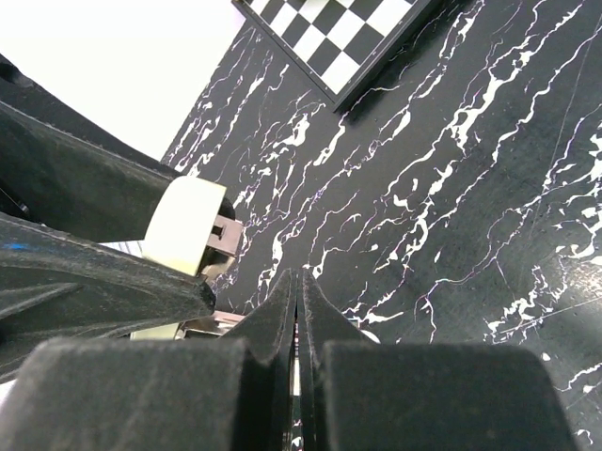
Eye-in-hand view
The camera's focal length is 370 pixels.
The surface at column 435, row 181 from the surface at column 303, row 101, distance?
Somewhere around 0.201 m.
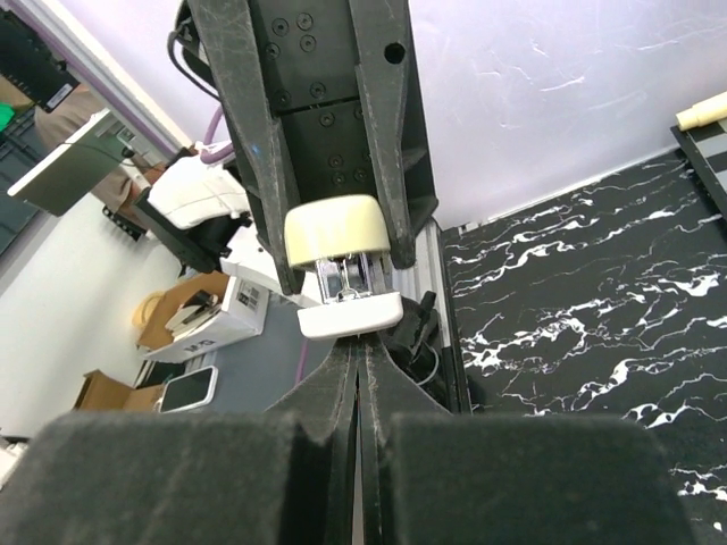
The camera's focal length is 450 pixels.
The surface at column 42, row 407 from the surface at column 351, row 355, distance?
Somewhere around 2.382 m.
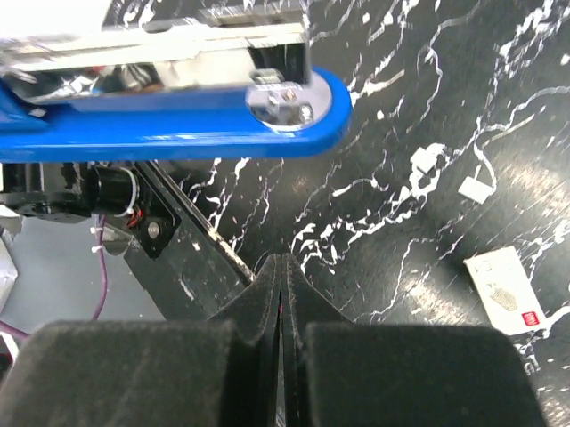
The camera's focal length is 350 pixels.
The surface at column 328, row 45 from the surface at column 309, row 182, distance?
Somewhere around 0.130 m.
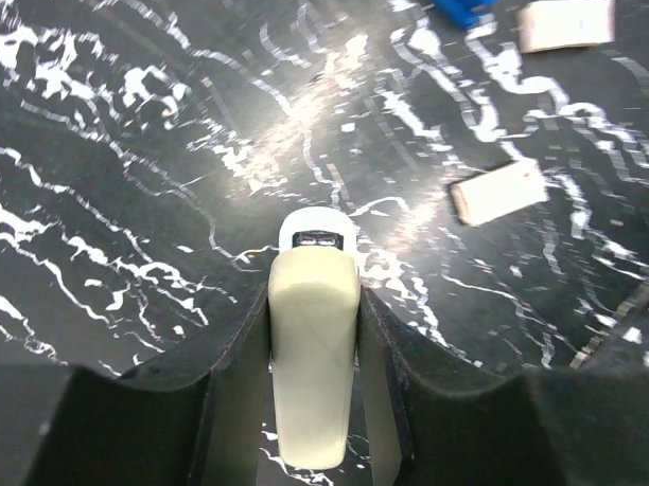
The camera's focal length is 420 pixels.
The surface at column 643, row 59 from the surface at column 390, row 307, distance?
Somewhere around 0.260 m.
